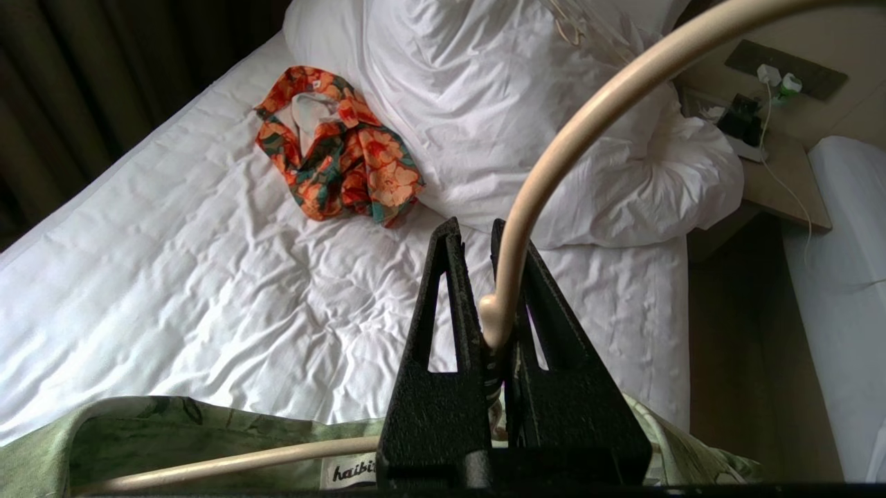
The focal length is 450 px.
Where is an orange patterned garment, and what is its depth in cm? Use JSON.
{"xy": [340, 158], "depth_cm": 82.9}
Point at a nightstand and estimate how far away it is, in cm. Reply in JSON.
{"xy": [776, 187], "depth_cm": 136.8}
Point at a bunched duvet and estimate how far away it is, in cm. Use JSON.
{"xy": [553, 103], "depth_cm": 79.3}
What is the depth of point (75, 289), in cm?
68.9
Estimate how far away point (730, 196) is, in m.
1.040
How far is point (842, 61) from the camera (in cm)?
136.0
